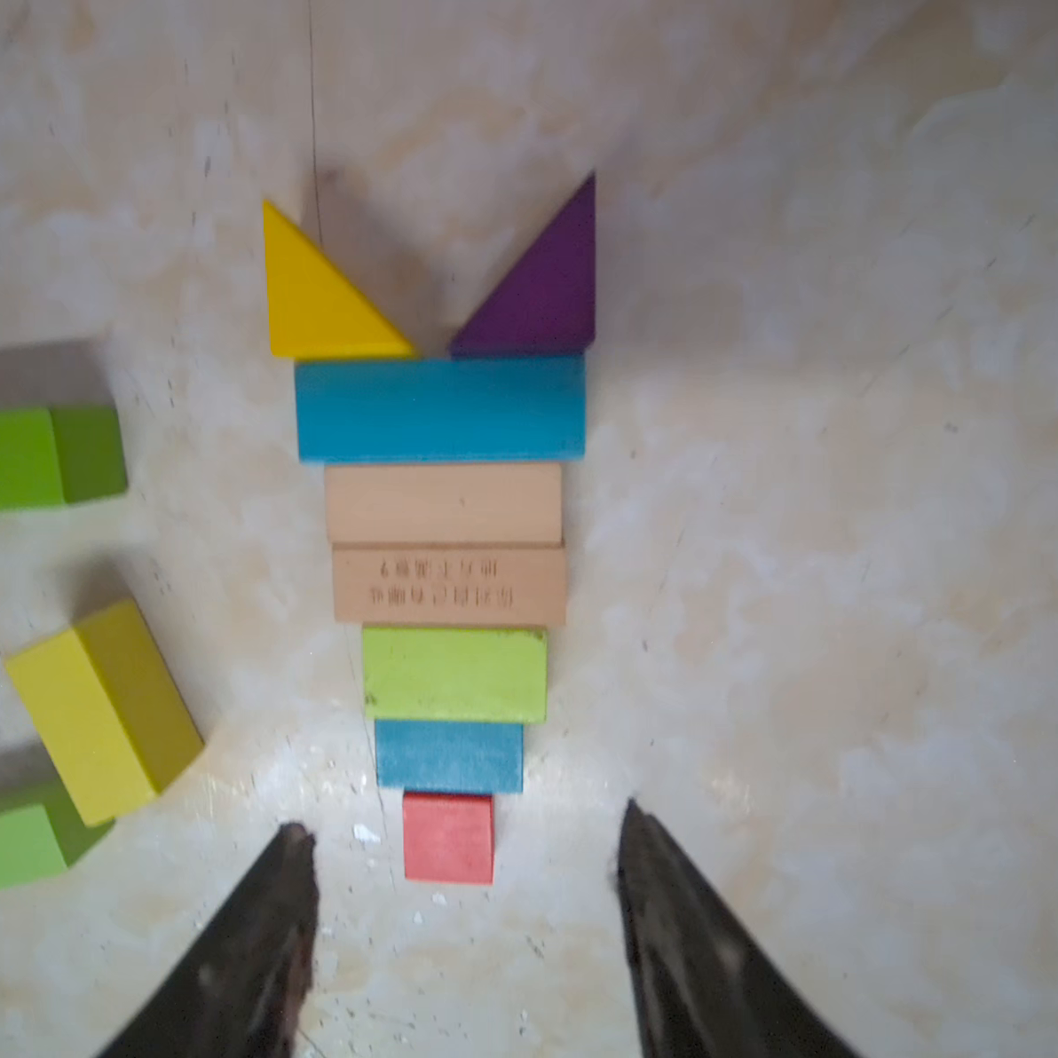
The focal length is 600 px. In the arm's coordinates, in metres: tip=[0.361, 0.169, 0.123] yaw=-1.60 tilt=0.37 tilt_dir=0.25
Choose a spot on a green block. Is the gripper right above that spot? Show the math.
Green block: at (437, 675)
Spot straight below the gripper: (503, 651)
Gap right in the picture ≈ -0.022 m
Gap up in the picture ≈ -0.009 m
Picture right, in the arm's axes = (cos(yaw), sin(yaw)) = (cos(-1.60), sin(-1.60)) = (-0.029, -1.000)
Picture up, in the arm's axes = (-sin(yaw), cos(yaw)) = (1.000, -0.029)
Move = gap right · picture right + gap up · picture up = -0.022 · (-0.029, -1.000) + (-0.009) · (1.000, -0.029) = (-0.008, 0.022) m
Goal = tip + move = (0.361, 0.169) + (-0.008, 0.022) = (0.353, 0.191) m
Distance to move = √((-0.008)² + 0.022²) = 0.023 m
Lined up (within 0.02 m)? 0.023 ≥ 0.02, so no
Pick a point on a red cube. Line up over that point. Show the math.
Red cube: at (448, 823)
Spot straight below the gripper: (503, 651)
Gap right in the picture ≈ -0.017 m
Gap up in the picture ≈ -0.057 m
Picture right, in the arm's axes = (cos(yaw), sin(yaw)) = (cos(-1.60), sin(-1.60)) = (-0.029, -1.000)
Picture up, in the arm's axes = (-sin(yaw), cos(yaw)) = (1.000, -0.029)
Move = gap right · picture right + gap up · picture up = -0.017 · (-0.029, -1.000) + (-0.057) · (1.000, -0.029) = (-0.057, 0.019) m
Goal = tip + move = (0.361, 0.169) + (-0.057, 0.019) = (0.304, 0.188) m
Distance to move = √((-0.057)² + 0.019²) = 0.060 m
Lined up already (within 0.02 m)? 0.060 ≥ 0.02, so no
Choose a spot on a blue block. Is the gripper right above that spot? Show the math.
Blue block: at (407, 408)
Spot straight below the gripper: (503, 651)
Gap right in the picture ≈ -0.030 m
Gap up in the picture ≈ 0.071 m
Picture right, in the arm's axes = (cos(yaw), sin(yaw)) = (cos(-1.60), sin(-1.60)) = (-0.029, -1.000)
Picture up, in the arm's axes = (-sin(yaw), cos(yaw)) = (1.000, -0.029)
Move = gap right · picture right + gap up · picture up = -0.030 · (-0.029, -1.000) + 0.071 · (1.000, -0.029) = (0.072, 0.028) m
Goal = tip + move = (0.361, 0.169) + (0.072, 0.028) = (0.433, 0.197) m
Distance to move = √(0.072² + 0.028²) = 0.077 m
Lined up (within 0.02 m)? 0.077 ≥ 0.02, so no
